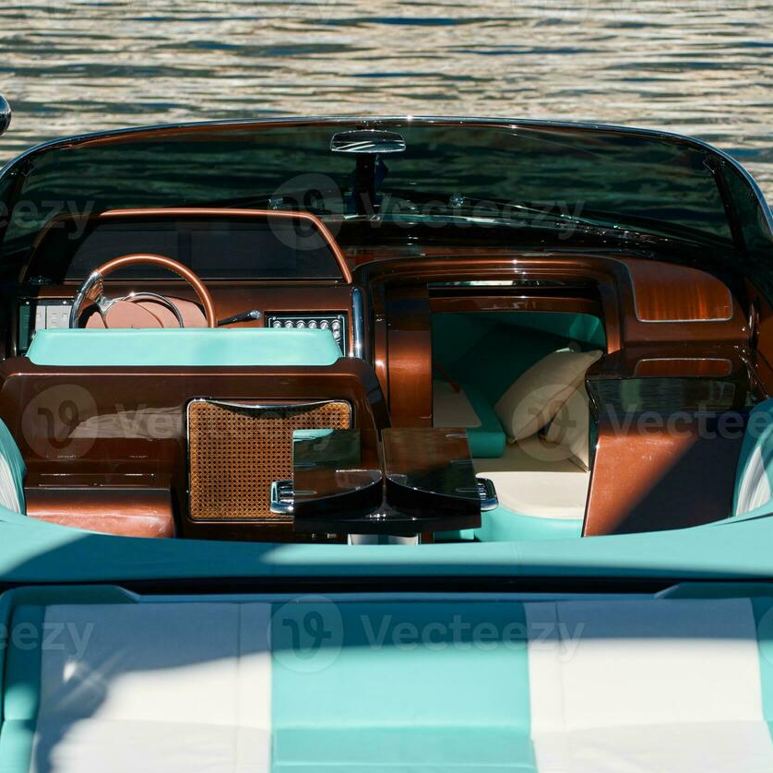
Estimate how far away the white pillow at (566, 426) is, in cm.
936.3
